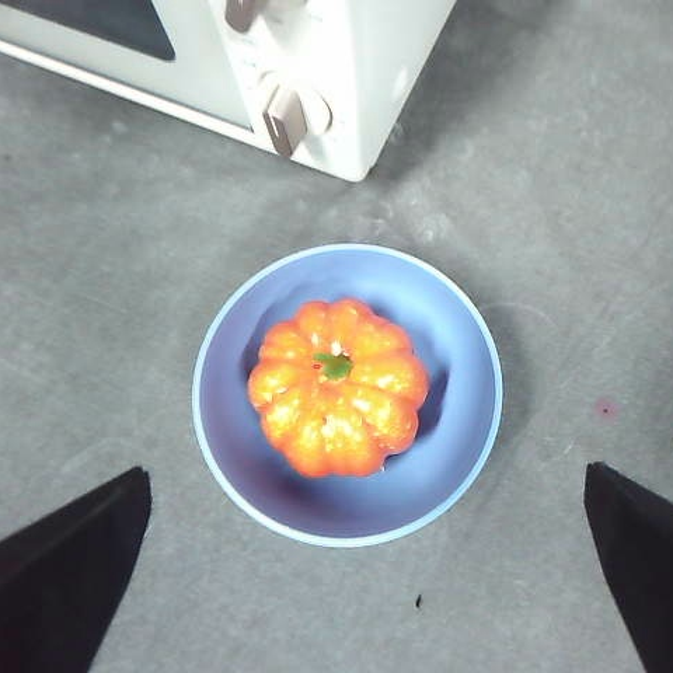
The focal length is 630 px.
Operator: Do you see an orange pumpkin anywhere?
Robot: Yep.
